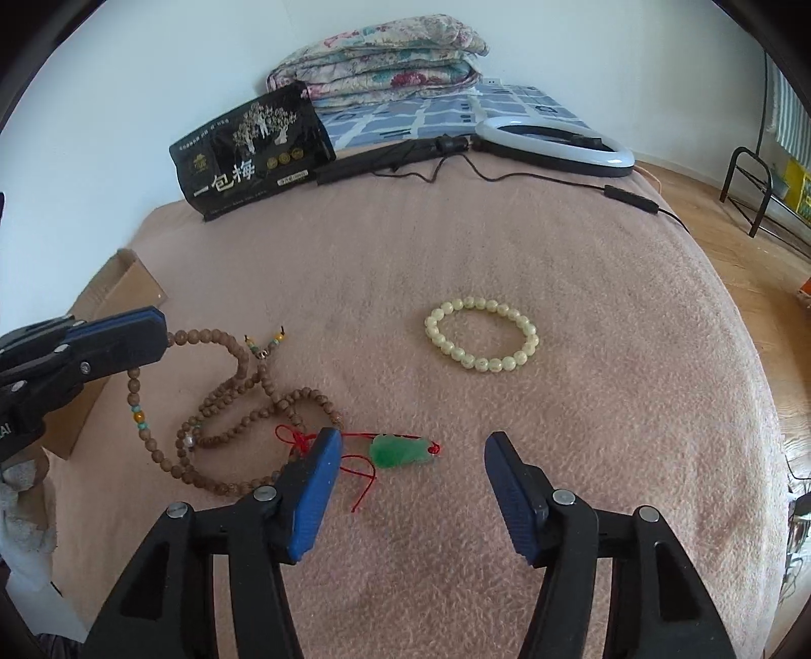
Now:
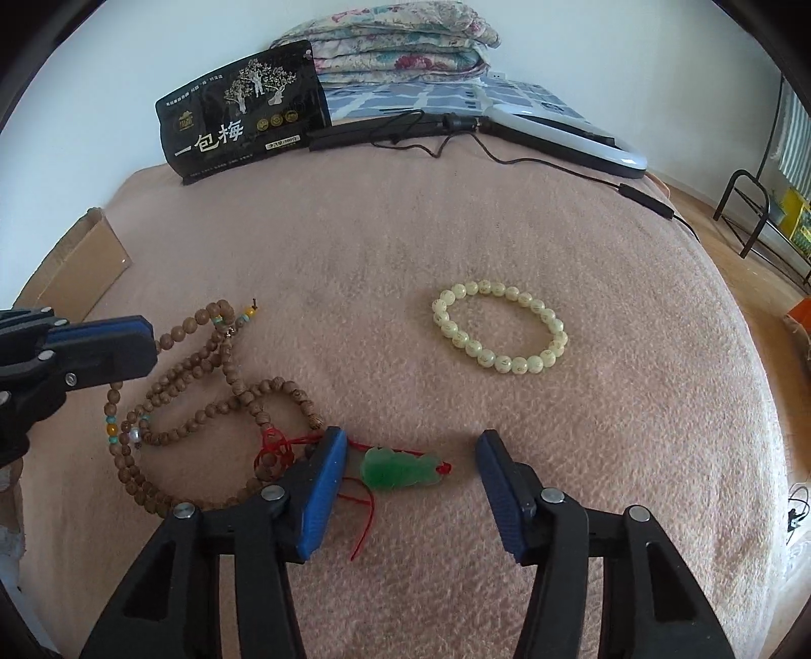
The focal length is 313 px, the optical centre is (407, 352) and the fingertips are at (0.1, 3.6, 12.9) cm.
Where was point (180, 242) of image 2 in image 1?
[210, 278]
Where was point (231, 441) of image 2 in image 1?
[272, 438]
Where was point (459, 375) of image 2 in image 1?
[447, 376]
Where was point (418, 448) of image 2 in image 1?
[414, 433]
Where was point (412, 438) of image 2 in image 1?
[409, 425]
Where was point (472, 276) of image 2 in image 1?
[459, 293]
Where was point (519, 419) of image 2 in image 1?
[497, 407]
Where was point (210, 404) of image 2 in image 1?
[253, 411]
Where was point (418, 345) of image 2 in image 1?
[414, 355]
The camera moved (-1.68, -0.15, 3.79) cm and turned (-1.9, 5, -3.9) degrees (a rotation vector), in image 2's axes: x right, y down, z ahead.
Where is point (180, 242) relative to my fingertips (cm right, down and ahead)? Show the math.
In image 1: (210, 278)
Lens distortion: too large to triangulate
Estimated depth ≈ 22.1 cm
Right of the camera ≈ -21.1 cm
Down from the camera ≈ -10.2 cm
From the fingertips = (right, down, depth) - fingertips = (-21.1, -10.2, 22.1) - (0.1, 3.6, 12.9) = (-21.2, -13.8, 9.2) cm
Between the fingers? no
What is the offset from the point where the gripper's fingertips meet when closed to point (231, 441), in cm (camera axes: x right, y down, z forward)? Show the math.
In image 1: (272, 438)
Lens distortion: too large to triangulate
Estimated depth ≈ 12.1 cm
Right of the camera ≈ -7.9 cm
Down from the camera ≈ 4.0 cm
From the fingertips = (right, down, depth) - fingertips = (-7.9, 4.0, 12.1) - (0.1, 3.6, 12.9) = (-8.0, 0.4, -0.8) cm
Between the fingers? no
